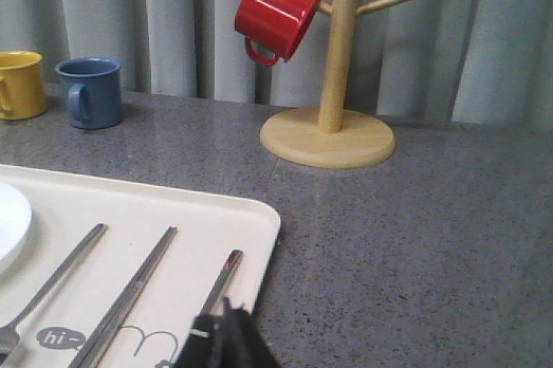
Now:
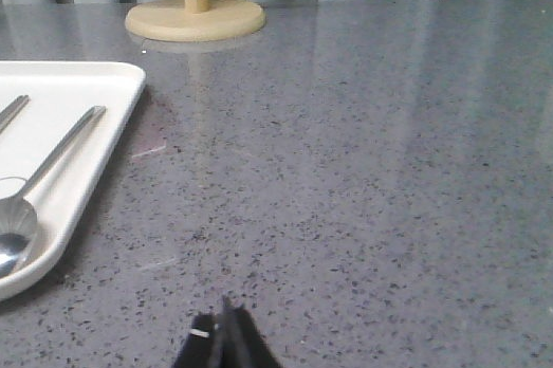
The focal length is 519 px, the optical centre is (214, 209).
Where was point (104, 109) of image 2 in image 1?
[242, 255]
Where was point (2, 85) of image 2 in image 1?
[154, 208]
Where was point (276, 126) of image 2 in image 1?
[403, 302]
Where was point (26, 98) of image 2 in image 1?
[175, 230]
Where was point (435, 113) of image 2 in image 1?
out of view
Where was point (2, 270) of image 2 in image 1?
out of view
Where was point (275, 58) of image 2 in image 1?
[404, 203]
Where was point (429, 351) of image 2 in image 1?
out of view
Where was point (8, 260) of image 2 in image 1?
out of view
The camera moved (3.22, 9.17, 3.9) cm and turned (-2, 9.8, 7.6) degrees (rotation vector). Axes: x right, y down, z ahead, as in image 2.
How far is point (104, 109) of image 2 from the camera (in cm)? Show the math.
In image 1: (242, 255)
Lens distortion: small
With the camera's turn undone = (242, 255) rotated by (2, -9.8, -7.6) degrees = (158, 239)
Parallax in y = 239 - 109 = 130 px
Pixels from centre = 239 - 209 = 30 px
Depth = (focal length * move down - pixels from centre * move ahead) / parallax = (519 * 9.17 - 30 * 3.9) / 130 = (4759.23 - 117) / 130 = 4642.23 / 130 = 35.7 cm
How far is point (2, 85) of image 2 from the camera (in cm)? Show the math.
In image 1: (154, 208)
Lens distortion: small
With the camera's turn undone = (154, 208) rotated by (2, -9.8, -7.6) degrees = (61, 204)
Parallax in y = 204 - 85 = 119 px
Pixels from centre = 204 - 209 = -5 px
Depth = (focal length * move down - pixels from centre * move ahead) / parallax = (519 * 9.17 - (-5) * 3.9) / 119 = (4759.23 - (-19.5)) / 119 = 4778.73 / 119 = 40.2 cm
